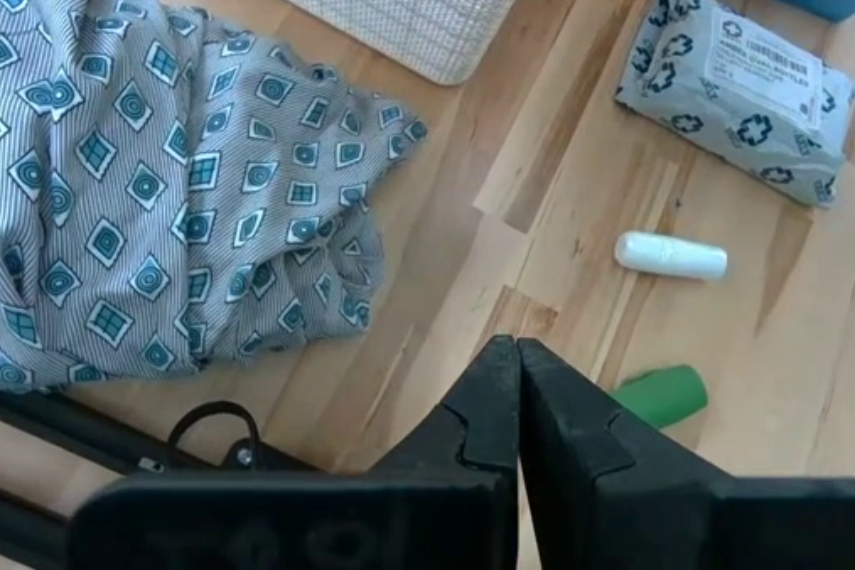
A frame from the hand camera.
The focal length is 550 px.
**Can you estimate how wide the wipes pack at 720,80 actually is in cm?**
10.6 cm.

**Please report the distance between the lens and the white tube at 648,252. Report lengths in cm.**
38.3 cm.

**Can you tell how far the wipes pack at 720,80 is from the camera in cm?**
39.4 cm.

